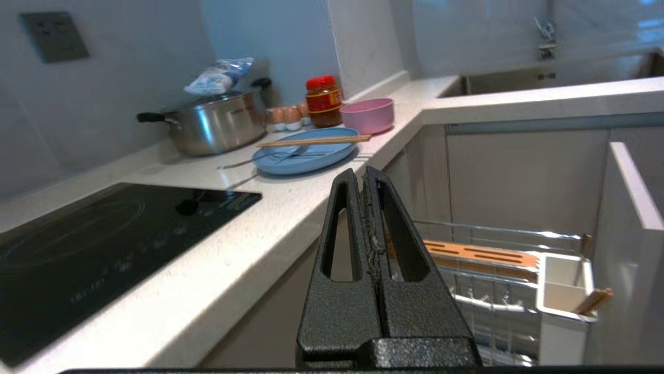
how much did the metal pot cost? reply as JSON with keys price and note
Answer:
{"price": null, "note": "can't tell the price from a photo"}
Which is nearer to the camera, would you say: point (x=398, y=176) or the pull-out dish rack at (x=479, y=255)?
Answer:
The pull-out dish rack at (x=479, y=255).
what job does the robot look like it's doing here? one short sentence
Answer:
It seems to be putting tableware from the counter into the open pull-out rack, or getting ready to.
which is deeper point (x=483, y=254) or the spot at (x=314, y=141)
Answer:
Point (x=483, y=254).
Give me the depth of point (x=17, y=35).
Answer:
627 mm.
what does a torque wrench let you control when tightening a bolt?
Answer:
How much torque is applied
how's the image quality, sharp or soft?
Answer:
A bit soft and grainy
